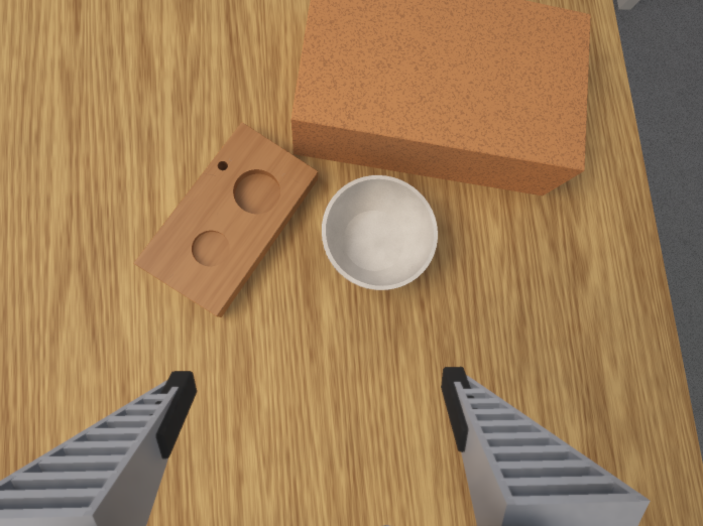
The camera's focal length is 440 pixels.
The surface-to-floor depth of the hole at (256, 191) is 10 mm.
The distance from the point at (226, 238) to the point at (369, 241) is 120 mm.
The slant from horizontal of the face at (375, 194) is 58 deg.
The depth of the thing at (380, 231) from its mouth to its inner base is 33 mm.
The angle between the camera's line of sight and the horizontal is 79 deg.
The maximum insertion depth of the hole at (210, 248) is 5 mm.
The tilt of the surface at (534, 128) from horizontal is 0 deg.
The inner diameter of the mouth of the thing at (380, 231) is 87 mm.
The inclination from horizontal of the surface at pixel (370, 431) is 0 deg.
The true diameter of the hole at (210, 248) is 30 mm.
